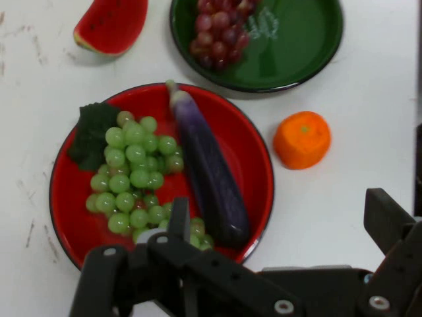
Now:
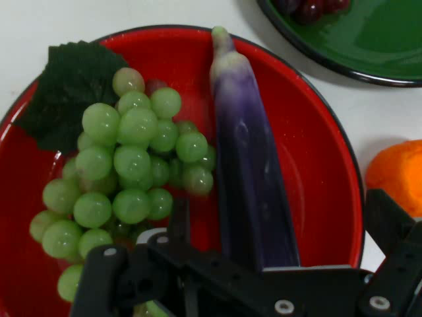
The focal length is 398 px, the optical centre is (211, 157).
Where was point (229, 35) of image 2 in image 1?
[176, 83]
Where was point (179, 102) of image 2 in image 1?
[155, 123]
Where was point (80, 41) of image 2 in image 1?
[95, 102]
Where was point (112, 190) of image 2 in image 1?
[128, 173]
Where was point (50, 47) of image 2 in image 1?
[80, 107]
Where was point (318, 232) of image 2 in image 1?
[251, 181]
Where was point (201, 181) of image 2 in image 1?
[176, 163]
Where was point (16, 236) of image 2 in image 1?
[75, 220]
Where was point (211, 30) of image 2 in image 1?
[164, 83]
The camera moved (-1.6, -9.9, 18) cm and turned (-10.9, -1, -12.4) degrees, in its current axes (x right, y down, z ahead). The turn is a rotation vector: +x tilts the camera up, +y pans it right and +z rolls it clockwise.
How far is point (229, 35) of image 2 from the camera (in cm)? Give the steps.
In image 1: (176, 83)
Lens distortion: small
With the camera's turn undone = (176, 83) rotated by (10.9, 1, 12.4) degrees = (207, -4)
Disparity in y = -4 - 35 = -39 px
Pixels from centre = -4 - 157 = -161 px
Depth = (focal length * move down - pixels from centre * move ahead) / disparity = (398 * (-9.9) - (-161) * 18) / (-39) = (-3940.2 - (-2898)) / (-39) = -1042.2 / (-39) = 26.7 cm
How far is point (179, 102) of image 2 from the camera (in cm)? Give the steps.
In image 1: (155, 123)
Lens distortion: small
With the camera's turn undone = (155, 123) rotated by (10.9, 1, 12.4) degrees = (177, 34)
Disparity in y = 34 - 102 = -68 px
Pixels from centre = 34 - 157 = -123 px
Depth = (focal length * move down - pixels from centre * move ahead) / disparity = (398 * (-9.9) - (-123) * 18) / (-68) = (-3940.2 - (-2214)) / (-68) = -1726.2 / (-68) = 25.4 cm
